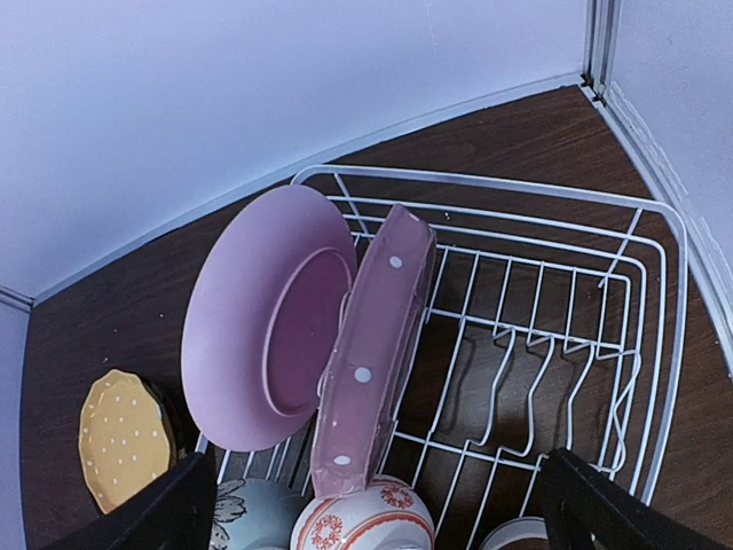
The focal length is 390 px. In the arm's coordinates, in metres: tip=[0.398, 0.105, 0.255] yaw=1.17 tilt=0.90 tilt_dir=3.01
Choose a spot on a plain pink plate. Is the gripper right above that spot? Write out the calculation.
Plain pink plate: pixel (268, 322)
Going straight down, the gripper lands at: (469, 453)
Error right in the image ≈ -0.086 m
Error up in the image ≈ 0.075 m
Image right, in the arm's axes = (cos(yaw), sin(yaw)) = (cos(1.17), sin(1.17)) = (0.390, 0.921)
Image up, in the arm's axes = (-sin(yaw), cos(yaw)) = (-0.921, 0.390)
Move = error right * image right + error up * image up = -0.086 * (0.390, 0.921) + 0.075 * (-0.921, 0.390) = (-0.103, -0.050) m
New position = tip + move = (0.398, 0.105) + (-0.103, -0.050) = (0.295, 0.055) m
Distance to move = sqrt((-0.103)^2 + (-0.050)^2) = 0.114 m
Lined up (within 0.02 m)? 0.114 >= 0.02, so no
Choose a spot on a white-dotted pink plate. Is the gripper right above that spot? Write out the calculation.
White-dotted pink plate: pixel (372, 355)
Going straight down, the gripper lands at: (469, 453)
Error right in the image ≈ -0.019 m
Error up in the image ≈ 0.047 m
Image right, in the arm's axes = (cos(yaw), sin(yaw)) = (cos(1.17), sin(1.17)) = (0.390, 0.921)
Image up, in the arm's axes = (-sin(yaw), cos(yaw)) = (-0.921, 0.390)
Move = error right * image right + error up * image up = -0.019 * (0.390, 0.921) + 0.047 * (-0.921, 0.390) = (-0.051, 0.001) m
New position = tip + move = (0.398, 0.105) + (-0.051, 0.001) = (0.347, 0.106) m
Distance to move = sqrt((-0.051)^2 + 0.001^2) = 0.051 m
Lined up (within 0.02 m)? 0.051 >= 0.02, so no
